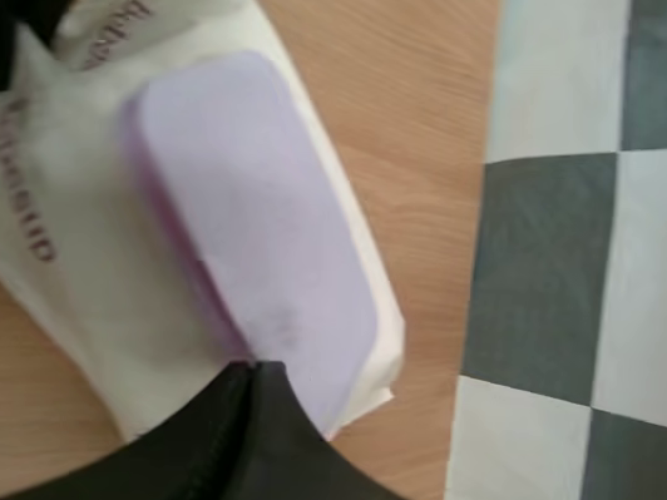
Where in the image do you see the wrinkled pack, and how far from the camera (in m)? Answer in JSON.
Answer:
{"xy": [60, 278], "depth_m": 0.123}

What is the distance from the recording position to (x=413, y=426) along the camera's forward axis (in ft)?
1.04

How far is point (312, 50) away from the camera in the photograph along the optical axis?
0.850 feet

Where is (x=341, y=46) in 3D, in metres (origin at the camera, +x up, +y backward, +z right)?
(0.114, -0.271, 0.004)

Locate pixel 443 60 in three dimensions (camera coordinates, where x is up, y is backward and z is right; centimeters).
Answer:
(12.8, -32.9, 7.4)

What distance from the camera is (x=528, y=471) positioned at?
1.000 feet

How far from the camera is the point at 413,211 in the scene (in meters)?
0.31

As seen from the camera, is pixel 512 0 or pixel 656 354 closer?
pixel 656 354

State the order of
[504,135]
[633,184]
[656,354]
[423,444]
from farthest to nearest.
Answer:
[504,135]
[423,444]
[633,184]
[656,354]

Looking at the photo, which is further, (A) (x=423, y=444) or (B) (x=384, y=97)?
(A) (x=423, y=444)

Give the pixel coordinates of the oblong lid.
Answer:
(252,214)

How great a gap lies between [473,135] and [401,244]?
108mm

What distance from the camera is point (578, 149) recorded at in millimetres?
318

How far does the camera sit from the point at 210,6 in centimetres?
13.9

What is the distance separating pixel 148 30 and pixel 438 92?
0.762ft

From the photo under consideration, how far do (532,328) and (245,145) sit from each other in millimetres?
264

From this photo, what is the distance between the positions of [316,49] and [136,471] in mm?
243

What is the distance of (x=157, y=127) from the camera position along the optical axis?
111mm

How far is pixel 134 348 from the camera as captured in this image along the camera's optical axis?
123 mm
